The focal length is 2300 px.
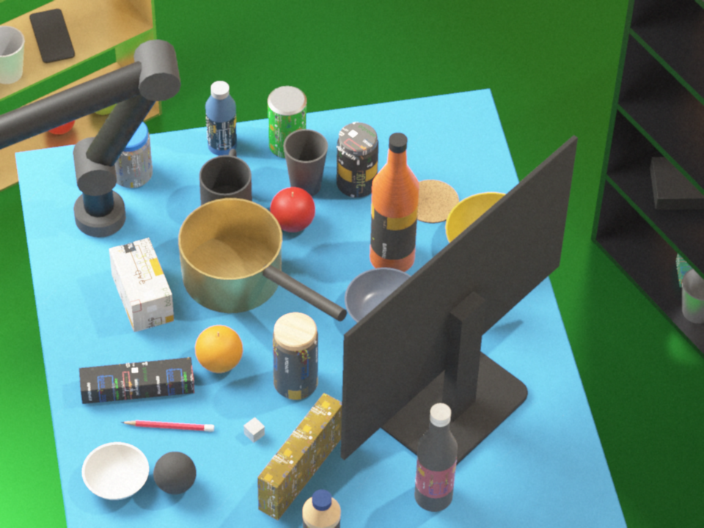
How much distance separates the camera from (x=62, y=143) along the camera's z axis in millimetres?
5055

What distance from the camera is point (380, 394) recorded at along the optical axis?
3426mm

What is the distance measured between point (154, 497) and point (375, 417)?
0.381 metres

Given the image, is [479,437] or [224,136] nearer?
[479,437]

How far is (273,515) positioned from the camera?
353.8cm

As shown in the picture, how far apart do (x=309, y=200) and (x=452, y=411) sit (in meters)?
0.471

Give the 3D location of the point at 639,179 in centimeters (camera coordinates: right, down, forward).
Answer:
(59.0, -17.4, 472.5)

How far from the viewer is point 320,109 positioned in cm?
513.8

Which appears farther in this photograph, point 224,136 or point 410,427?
point 224,136

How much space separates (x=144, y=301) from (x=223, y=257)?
20.2cm

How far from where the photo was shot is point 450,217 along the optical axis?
12.664 ft

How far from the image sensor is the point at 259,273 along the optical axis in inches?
146.50

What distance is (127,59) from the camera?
513.5cm

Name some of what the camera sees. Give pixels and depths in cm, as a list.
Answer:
- ball (174, 472): 352.0 cm
- block (254, 430): 361.7 cm

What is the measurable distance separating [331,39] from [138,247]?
160.4 centimetres

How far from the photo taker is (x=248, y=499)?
140.40 inches

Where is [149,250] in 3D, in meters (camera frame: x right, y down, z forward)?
(-0.332, -0.022, 3.770)
